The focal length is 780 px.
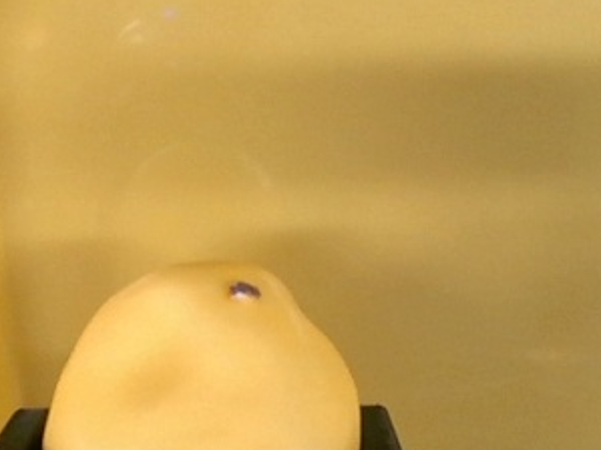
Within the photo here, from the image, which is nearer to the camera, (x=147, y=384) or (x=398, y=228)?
(x=147, y=384)

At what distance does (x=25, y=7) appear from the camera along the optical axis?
6.68 inches

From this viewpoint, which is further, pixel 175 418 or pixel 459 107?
pixel 459 107

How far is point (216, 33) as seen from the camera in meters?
0.18

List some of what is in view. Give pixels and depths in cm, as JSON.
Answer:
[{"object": "tray", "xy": [547, 137], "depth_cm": 19.6}, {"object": "yellow-tan potato", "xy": [202, 426], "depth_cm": 12.5}]

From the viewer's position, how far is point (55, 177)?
0.18 m

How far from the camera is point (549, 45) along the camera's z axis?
0.619 feet

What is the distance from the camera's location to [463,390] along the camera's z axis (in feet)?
0.71

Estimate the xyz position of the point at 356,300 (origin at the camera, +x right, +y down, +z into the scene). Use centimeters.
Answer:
(1.4, 1.9, 20.3)

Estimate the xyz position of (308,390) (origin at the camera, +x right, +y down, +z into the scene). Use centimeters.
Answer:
(0.1, 2.8, 13.3)

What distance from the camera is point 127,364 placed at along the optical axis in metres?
0.13

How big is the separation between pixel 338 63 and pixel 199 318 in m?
0.08

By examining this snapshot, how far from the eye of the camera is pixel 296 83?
0.18 metres

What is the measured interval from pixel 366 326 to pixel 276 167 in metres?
0.05

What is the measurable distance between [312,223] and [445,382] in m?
0.06

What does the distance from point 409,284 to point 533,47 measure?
6.6cm

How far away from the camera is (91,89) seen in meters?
0.18

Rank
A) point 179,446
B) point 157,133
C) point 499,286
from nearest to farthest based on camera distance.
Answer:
point 179,446, point 157,133, point 499,286
